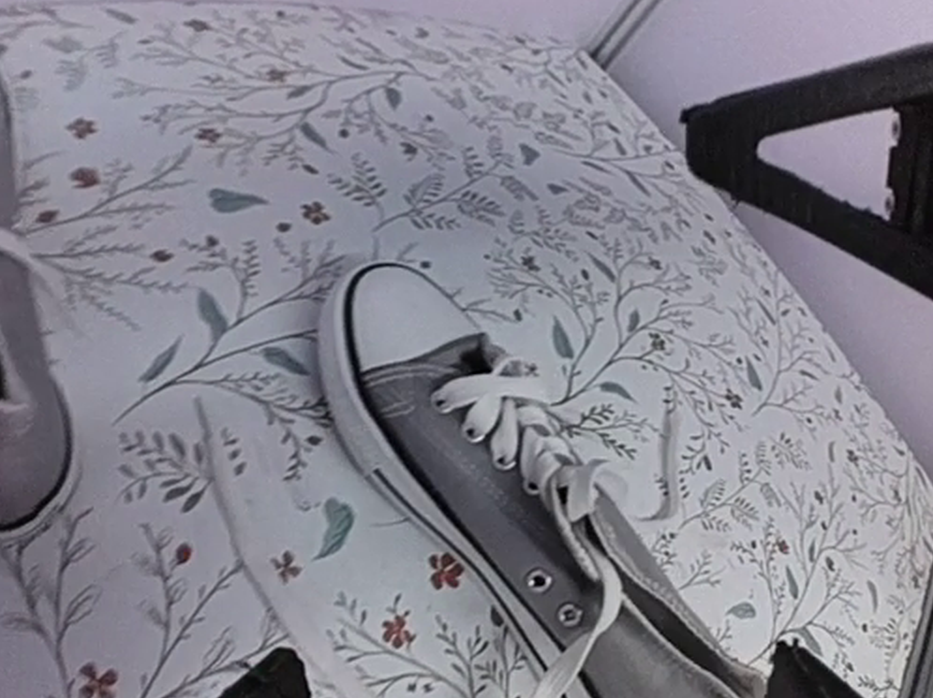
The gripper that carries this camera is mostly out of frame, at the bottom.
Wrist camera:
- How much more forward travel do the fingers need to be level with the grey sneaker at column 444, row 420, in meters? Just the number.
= 0.148
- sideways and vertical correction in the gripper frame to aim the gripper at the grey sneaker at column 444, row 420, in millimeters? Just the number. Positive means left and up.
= +36, -37
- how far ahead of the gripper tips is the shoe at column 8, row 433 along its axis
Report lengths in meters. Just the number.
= 0.042
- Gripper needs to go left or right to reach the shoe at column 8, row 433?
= left
